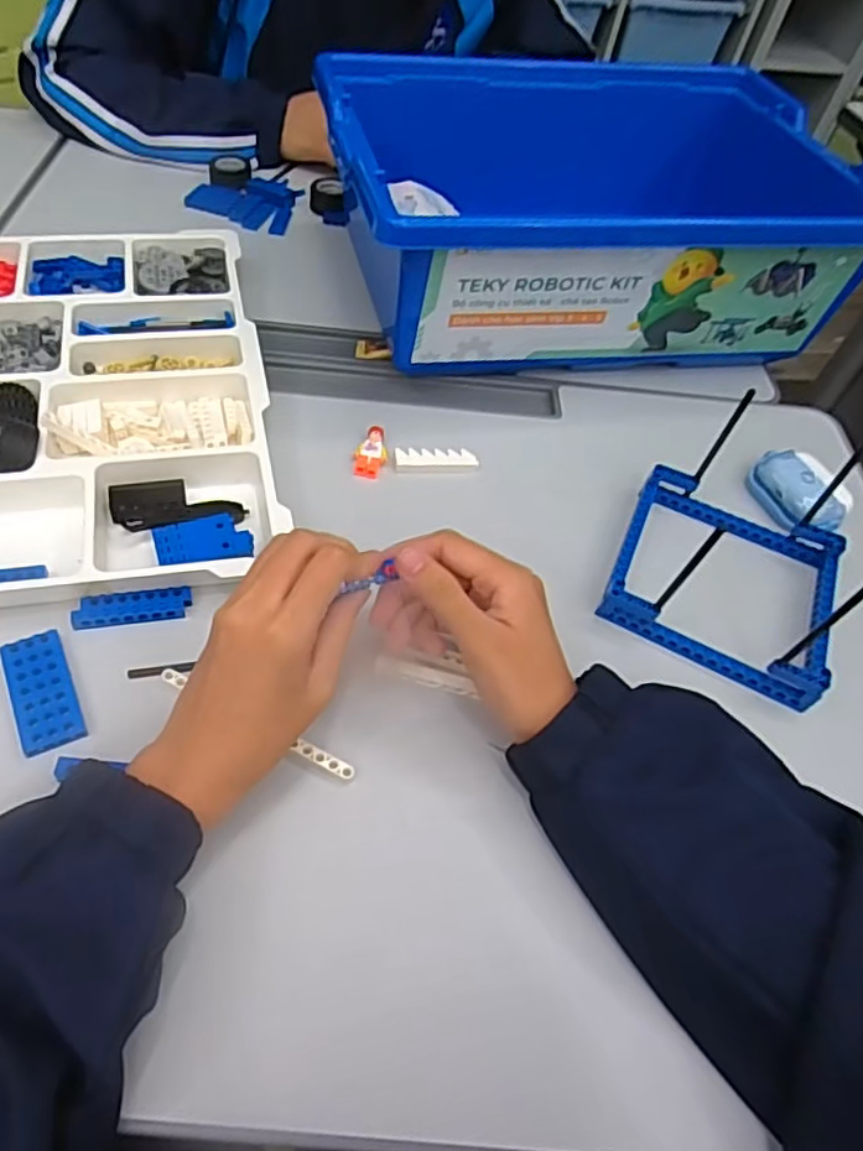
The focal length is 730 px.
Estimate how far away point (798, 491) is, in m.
0.498
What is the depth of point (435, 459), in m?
0.515
